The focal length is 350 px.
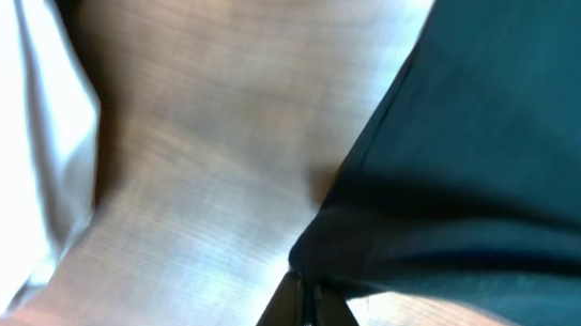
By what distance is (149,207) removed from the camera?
0.224 m

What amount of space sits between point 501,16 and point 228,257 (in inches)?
8.18

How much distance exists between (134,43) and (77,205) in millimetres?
92

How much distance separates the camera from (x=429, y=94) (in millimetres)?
185

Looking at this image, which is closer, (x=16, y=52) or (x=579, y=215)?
(x=16, y=52)

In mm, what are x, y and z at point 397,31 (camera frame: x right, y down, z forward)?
(57, -70, 182)

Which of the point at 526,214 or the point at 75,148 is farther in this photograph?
the point at 526,214

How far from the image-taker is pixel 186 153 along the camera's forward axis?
0.212 meters

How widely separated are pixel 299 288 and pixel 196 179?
14.8 centimetres

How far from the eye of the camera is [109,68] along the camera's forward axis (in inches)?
8.01

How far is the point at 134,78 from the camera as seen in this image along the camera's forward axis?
0.203m

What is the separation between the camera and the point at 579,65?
0.170 m

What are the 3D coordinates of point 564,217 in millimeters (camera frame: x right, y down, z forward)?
(160, 32, 192)

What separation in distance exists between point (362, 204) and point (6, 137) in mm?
170

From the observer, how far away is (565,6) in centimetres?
16.6

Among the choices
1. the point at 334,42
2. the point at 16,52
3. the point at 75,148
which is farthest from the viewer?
the point at 334,42

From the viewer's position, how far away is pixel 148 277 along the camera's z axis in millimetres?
237

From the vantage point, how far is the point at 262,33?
0.190 m

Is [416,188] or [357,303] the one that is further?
[357,303]

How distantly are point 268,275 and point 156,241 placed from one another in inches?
2.97

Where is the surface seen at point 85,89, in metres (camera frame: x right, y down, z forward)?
(-0.093, -0.033, 0.162)

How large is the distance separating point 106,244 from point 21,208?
0.093 meters

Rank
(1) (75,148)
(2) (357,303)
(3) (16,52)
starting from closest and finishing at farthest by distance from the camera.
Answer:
(3) (16,52)
(1) (75,148)
(2) (357,303)
